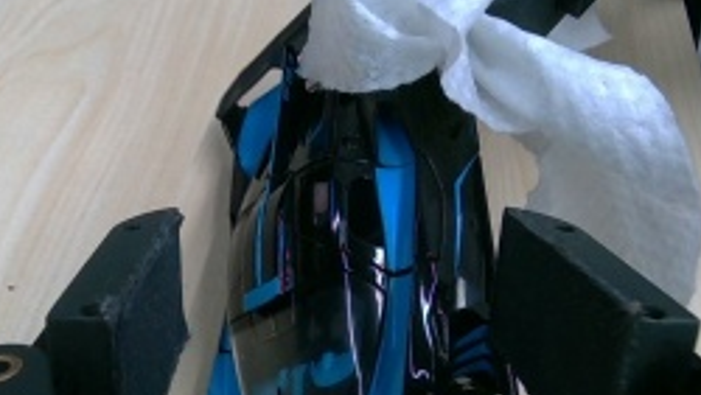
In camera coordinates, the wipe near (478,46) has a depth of 110 millimeters.
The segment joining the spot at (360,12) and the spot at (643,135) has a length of 49 millimeters.
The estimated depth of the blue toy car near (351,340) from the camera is 94 millimeters.
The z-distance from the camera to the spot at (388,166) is 107 millimeters.
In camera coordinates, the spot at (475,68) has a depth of 110 millimeters.
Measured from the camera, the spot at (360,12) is 99 millimeters away.
